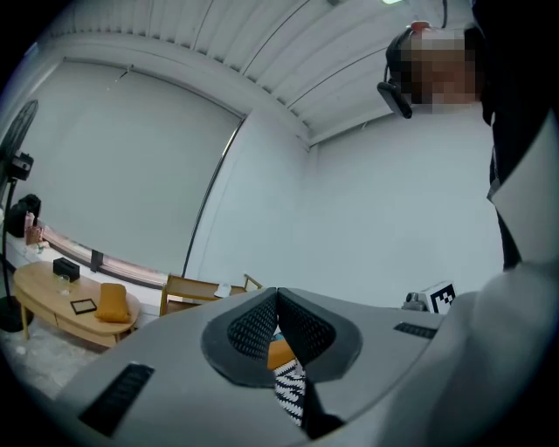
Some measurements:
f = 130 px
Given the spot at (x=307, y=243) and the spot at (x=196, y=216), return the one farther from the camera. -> spot at (x=307, y=243)
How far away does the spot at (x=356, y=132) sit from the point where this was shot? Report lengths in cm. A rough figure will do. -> 134
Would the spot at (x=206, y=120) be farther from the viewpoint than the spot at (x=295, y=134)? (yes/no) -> No.
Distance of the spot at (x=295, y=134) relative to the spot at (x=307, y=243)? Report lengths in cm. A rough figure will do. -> 148
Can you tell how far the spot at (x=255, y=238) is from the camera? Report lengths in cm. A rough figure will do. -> 130
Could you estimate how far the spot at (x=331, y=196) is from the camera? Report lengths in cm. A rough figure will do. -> 139
